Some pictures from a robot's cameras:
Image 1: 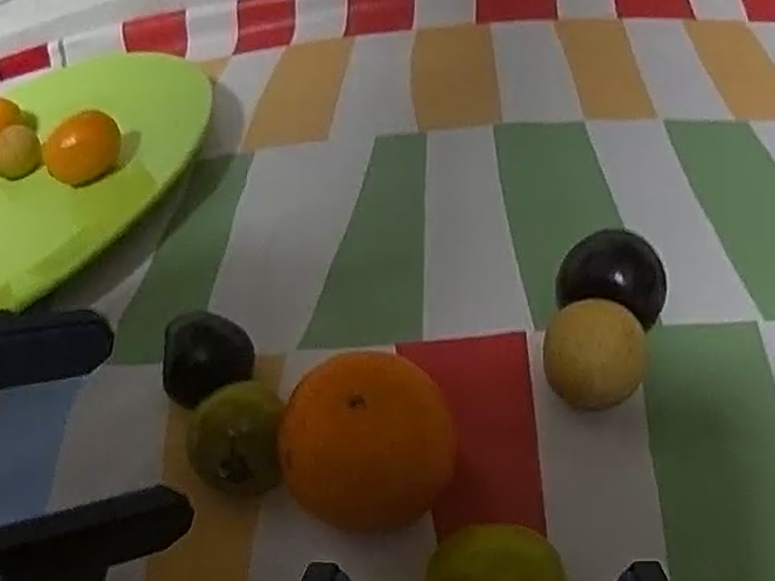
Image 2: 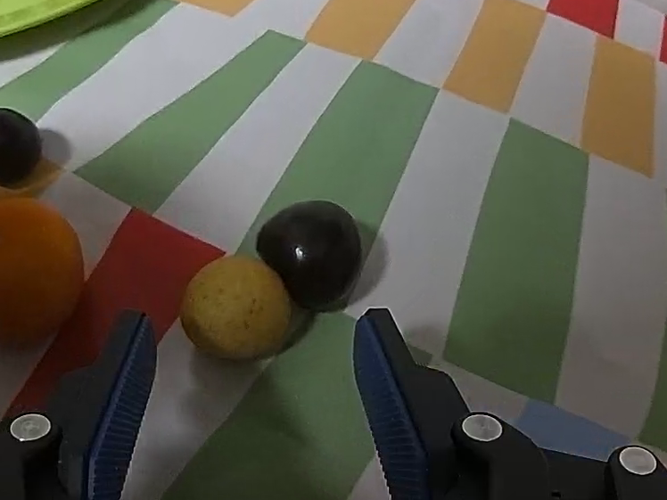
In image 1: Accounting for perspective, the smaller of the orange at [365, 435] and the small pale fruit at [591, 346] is the small pale fruit.
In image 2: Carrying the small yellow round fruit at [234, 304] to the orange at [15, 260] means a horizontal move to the left in the frame.
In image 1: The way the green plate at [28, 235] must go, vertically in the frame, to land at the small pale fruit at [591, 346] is down.
